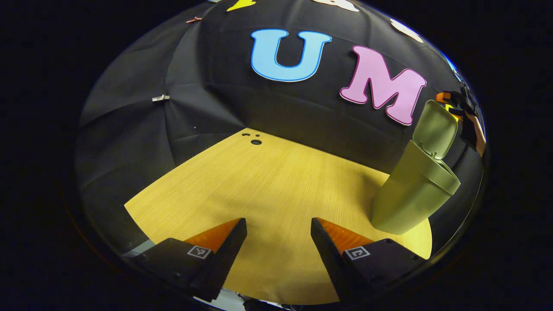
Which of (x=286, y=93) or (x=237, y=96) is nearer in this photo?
(x=286, y=93)

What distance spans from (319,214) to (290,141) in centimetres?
46.7

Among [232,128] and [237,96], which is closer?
[237,96]

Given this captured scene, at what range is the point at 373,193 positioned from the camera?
464 millimetres

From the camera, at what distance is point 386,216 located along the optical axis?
28.2cm

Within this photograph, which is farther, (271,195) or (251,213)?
(271,195)

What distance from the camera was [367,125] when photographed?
1.592 ft

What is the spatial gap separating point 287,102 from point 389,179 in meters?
0.538

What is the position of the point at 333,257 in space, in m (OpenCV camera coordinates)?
(0.044, 0.086, 0.074)

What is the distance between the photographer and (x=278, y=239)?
27.5 cm

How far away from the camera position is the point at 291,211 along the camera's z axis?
35.6 centimetres

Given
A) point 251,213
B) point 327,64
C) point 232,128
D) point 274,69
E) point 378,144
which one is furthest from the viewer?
point 232,128

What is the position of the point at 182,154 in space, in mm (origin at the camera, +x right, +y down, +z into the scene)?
(-559, -33, 682)

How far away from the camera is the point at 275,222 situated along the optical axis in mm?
319

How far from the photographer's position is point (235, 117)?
0.687 meters

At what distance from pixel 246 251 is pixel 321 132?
584 millimetres

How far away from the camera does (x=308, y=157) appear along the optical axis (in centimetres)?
61.7

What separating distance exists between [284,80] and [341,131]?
354 millimetres

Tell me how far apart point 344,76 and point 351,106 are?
0.144 m

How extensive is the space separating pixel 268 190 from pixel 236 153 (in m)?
0.238

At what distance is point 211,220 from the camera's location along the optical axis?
28.7 cm

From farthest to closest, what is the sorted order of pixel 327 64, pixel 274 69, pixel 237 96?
pixel 237 96 > pixel 274 69 > pixel 327 64

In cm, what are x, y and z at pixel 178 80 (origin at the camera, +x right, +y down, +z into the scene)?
(-51.7, -47.0, 47.2)
